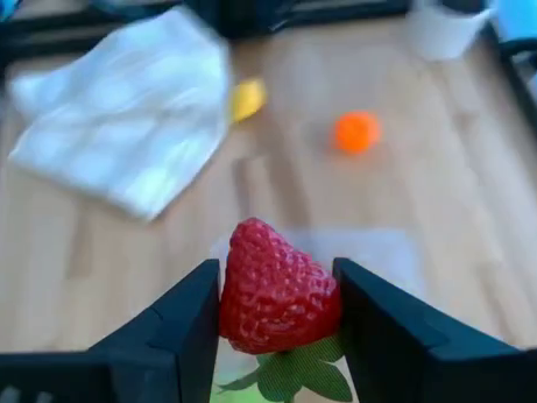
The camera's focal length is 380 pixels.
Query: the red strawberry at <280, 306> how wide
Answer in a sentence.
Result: From the image, the width of the red strawberry at <280, 306> is estimated at 0.028 metres.
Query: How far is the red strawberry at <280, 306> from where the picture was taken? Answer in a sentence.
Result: The red strawberry at <280, 306> has a depth from the camera of 0.090 metres.
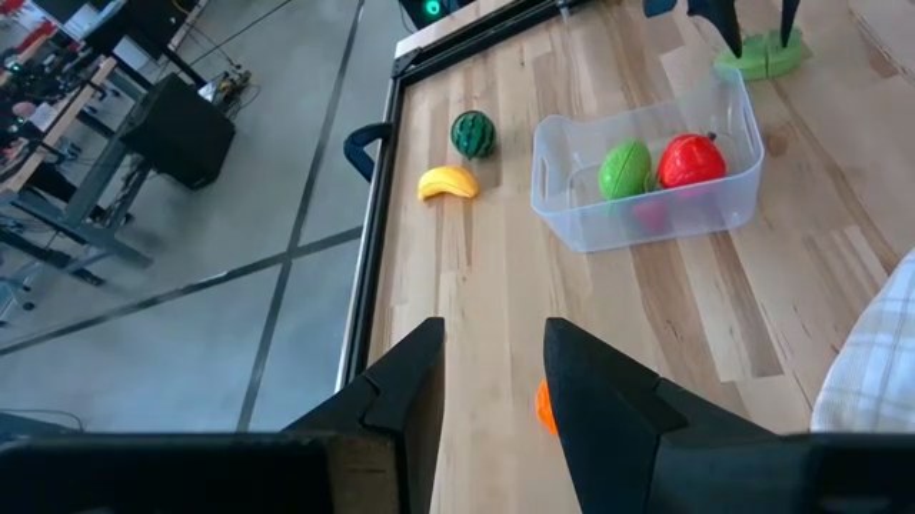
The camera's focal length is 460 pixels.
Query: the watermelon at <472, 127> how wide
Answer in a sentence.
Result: From the image, the width of the watermelon at <472, 127> is estimated at 0.059 metres.
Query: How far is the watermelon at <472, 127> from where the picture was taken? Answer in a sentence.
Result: The watermelon at <472, 127> has a depth from the camera of 0.609 metres.
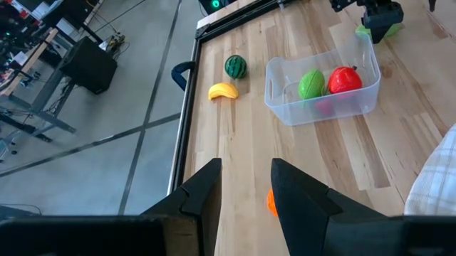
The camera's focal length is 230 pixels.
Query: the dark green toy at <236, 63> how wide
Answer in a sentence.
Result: From the image, the width of the dark green toy at <236, 63> is estimated at 0.059 metres.
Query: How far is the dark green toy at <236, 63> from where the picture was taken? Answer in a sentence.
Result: The dark green toy at <236, 63> has a depth from the camera of 0.609 metres.
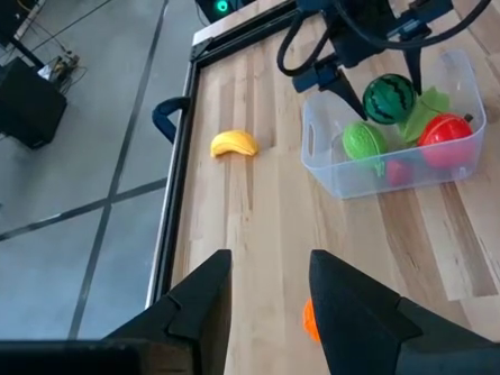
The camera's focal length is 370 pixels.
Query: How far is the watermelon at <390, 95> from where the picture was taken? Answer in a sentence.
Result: The watermelon at <390, 95> has a depth from the camera of 0.431 metres.
